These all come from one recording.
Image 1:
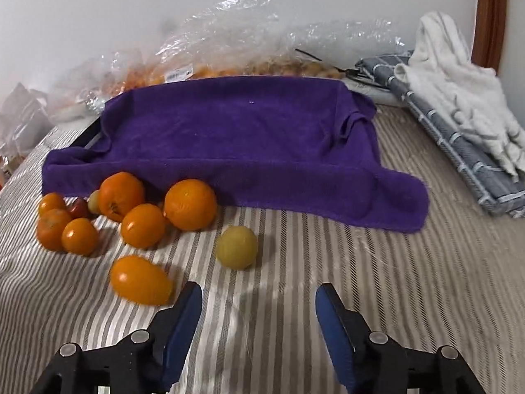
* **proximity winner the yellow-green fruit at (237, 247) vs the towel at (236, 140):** yellow-green fruit
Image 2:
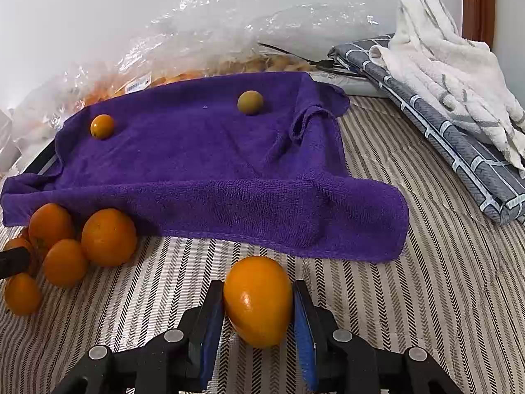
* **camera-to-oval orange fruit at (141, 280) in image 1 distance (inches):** 5
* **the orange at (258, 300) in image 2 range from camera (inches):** 4
